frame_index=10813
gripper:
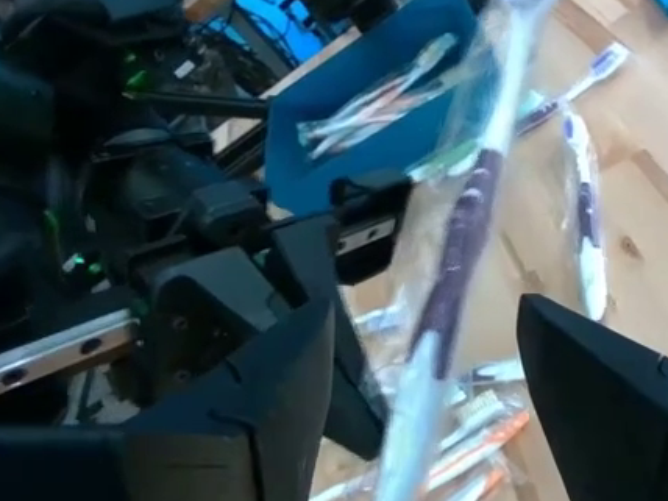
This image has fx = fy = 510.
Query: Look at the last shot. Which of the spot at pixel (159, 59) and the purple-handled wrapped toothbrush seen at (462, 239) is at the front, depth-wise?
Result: the purple-handled wrapped toothbrush seen at (462, 239)
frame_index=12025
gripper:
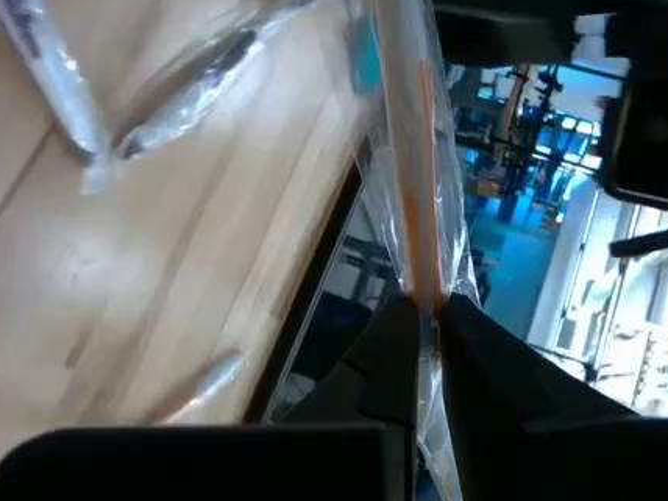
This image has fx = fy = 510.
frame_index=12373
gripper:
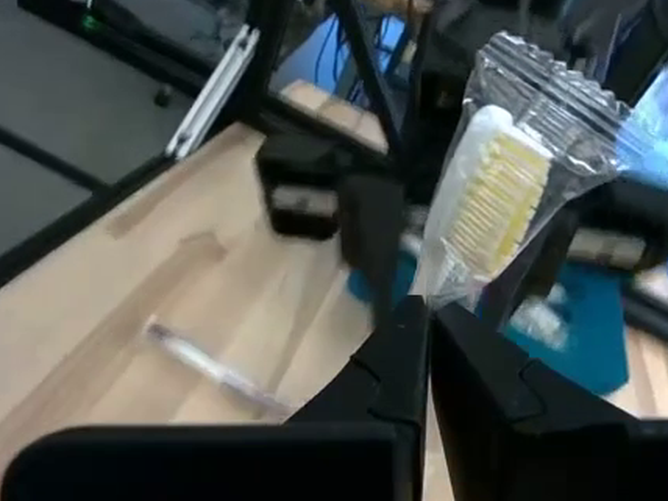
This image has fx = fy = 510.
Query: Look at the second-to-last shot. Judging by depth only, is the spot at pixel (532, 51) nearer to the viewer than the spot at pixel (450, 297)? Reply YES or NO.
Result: NO
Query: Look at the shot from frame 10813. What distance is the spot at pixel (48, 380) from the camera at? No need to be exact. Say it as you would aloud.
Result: one hundred sixty-eight millimetres
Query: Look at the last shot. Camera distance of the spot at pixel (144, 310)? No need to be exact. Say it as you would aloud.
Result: three hundred seventy-two millimetres
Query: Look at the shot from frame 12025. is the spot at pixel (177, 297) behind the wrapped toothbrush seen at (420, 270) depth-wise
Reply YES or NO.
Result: YES
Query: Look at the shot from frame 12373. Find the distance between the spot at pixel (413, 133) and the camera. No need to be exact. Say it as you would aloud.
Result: two hundred twenty millimetres
